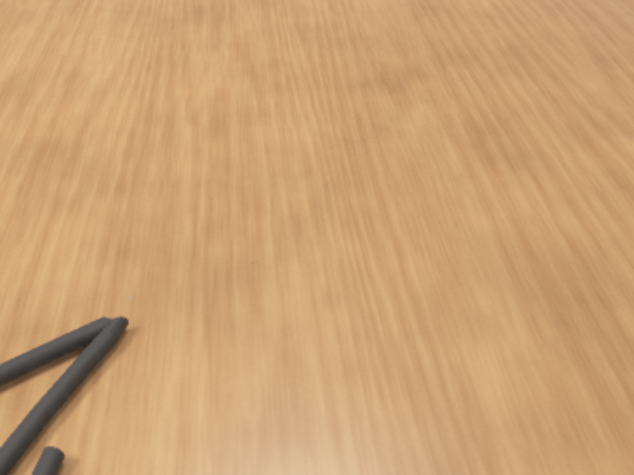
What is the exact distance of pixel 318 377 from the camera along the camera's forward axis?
0.237 m

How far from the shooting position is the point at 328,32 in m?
0.449

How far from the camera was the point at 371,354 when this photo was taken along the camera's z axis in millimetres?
247

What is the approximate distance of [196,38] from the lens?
43.5cm

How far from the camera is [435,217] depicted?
0.309 meters

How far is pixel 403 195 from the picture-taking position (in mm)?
320

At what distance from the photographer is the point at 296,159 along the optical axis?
337 millimetres

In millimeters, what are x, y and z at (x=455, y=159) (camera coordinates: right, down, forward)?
(62, -35, 344)

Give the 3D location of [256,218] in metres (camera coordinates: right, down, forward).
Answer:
(-0.025, -0.008, 0.301)

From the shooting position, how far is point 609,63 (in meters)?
0.432

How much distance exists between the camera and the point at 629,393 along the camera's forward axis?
0.242 m
